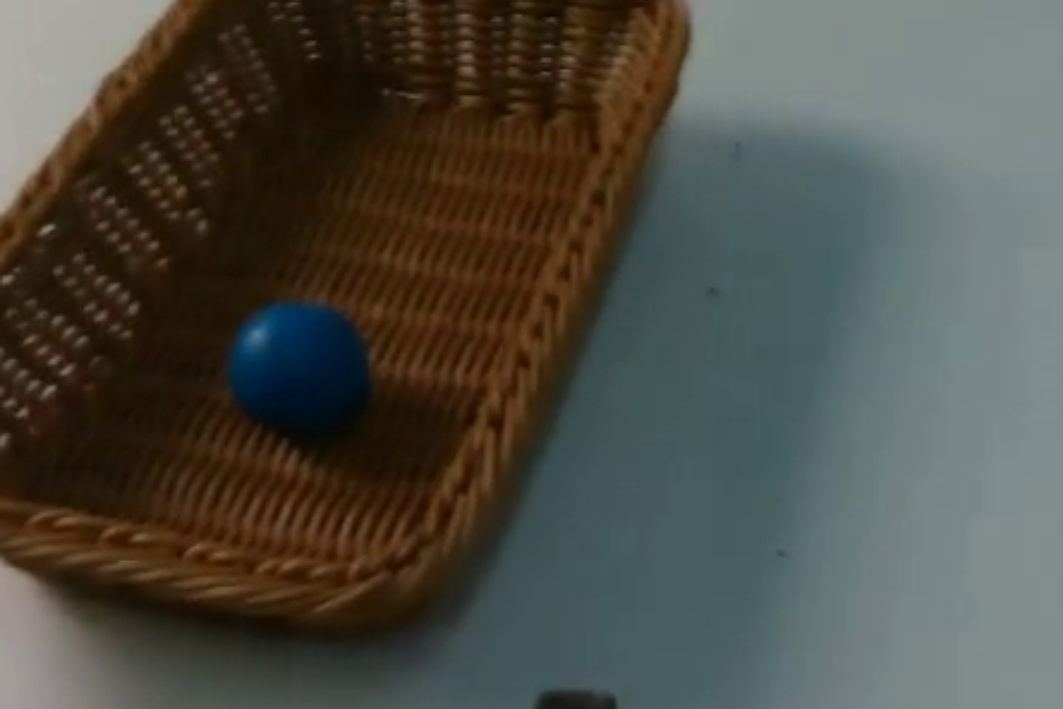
Question: Within the frame, could more equal-width items be lined up side by side to the right of the blue ball than to its left?
Answer: yes

Question: Is the blue ball's pixel x-coordinate greater than half the image width?
Answer: no

